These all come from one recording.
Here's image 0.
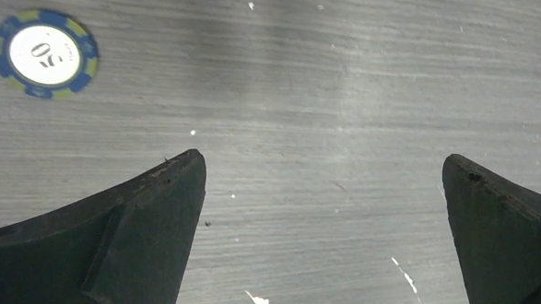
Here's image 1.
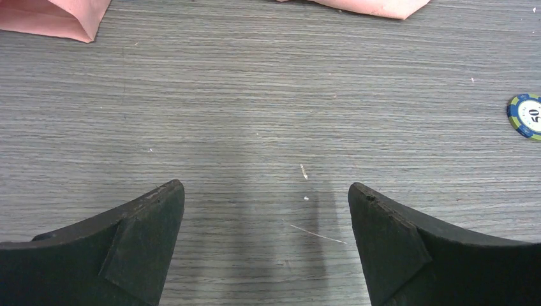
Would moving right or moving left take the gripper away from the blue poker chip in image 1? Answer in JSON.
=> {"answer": "left"}
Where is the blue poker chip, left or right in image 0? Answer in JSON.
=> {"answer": "left"}
